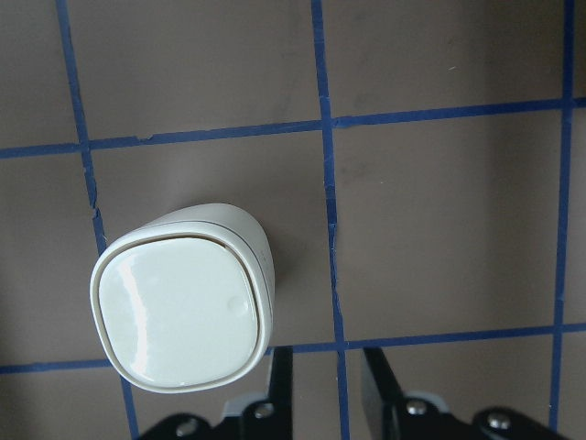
Input: From where this photo was taken, how far away is point column 304, row 302? I need it in mm. Number only.
Output: 460
Input: Camera distance of point column 534, row 370? I need it in mm. Number only.
Output: 475
Input: What's the camera depth reading for point column 179, row 99? I need it in mm. Number only.
Output: 416
Input: Measure point column 304, row 302 to point column 534, row 370, straight line. I need it in mm. Number only.
Output: 272
Input: Quick check: how far is point column 313, row 355 from point column 293, row 252? I need it in mm. Number only.
Output: 121
Input: Quick one: depth of point column 38, row 71? I need it in mm. Number only.
Output: 407
Input: Point column 313, row 355 is how far from the camera? I need it in mm. Number only.
Output: 472
Input: Distance between point column 166, row 170 and point column 179, row 99 please
I need it in mm. Number only.
Output: 72
